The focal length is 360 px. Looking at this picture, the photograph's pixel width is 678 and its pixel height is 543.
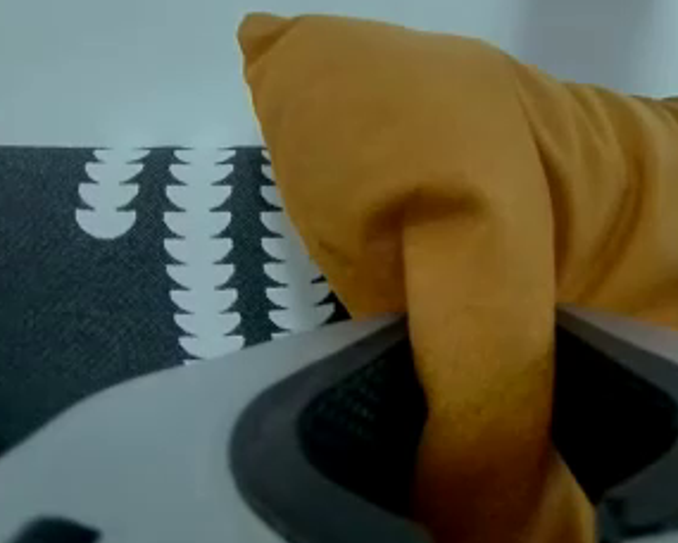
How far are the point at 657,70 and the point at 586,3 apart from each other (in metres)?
0.158

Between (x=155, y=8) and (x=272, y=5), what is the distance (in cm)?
8.7

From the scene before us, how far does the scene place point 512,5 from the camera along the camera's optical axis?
227 mm

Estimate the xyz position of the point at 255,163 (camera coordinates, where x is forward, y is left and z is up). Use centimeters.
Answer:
(26.7, 6.3, 7.5)

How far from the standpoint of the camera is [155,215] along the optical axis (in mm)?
257

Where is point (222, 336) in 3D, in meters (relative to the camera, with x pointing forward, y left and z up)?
(0.285, 0.084, -0.049)

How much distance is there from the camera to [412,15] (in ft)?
0.761

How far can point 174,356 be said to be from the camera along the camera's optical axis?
28.7 centimetres

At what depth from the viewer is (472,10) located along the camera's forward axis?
23.0 cm

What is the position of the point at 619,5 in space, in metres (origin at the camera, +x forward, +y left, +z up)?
(0.223, -0.282, 0.262)

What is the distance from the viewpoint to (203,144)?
0.918ft

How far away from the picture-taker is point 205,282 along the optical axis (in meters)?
0.271

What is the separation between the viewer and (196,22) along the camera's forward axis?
0.229m

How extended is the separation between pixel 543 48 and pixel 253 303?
33.4 centimetres

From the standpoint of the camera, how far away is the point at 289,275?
0.275 meters
